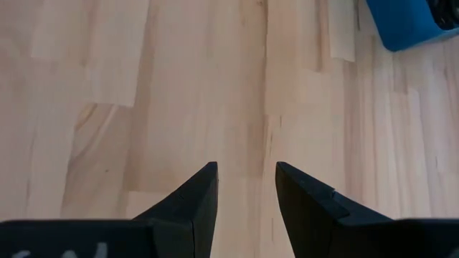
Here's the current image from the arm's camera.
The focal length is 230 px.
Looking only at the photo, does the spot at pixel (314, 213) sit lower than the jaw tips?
yes
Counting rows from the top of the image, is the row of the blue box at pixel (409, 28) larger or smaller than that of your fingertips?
smaller
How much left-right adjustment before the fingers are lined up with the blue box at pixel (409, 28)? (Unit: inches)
9.1 right
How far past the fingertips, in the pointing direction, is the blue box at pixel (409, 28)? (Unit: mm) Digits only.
242
